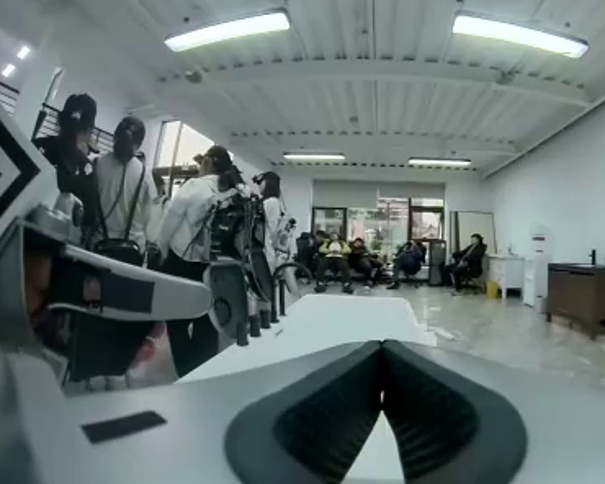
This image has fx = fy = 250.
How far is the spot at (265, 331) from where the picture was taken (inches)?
Roughly 44.3 in from the viewpoint.
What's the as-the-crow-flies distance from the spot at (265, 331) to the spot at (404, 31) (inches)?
It comes to 102.3 in.
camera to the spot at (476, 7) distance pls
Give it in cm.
Its depth is about 112.8 cm.
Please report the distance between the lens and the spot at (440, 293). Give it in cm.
I'd estimate 424.2 cm.
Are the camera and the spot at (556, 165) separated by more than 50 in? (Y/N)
Y
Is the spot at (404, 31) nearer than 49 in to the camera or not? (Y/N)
N
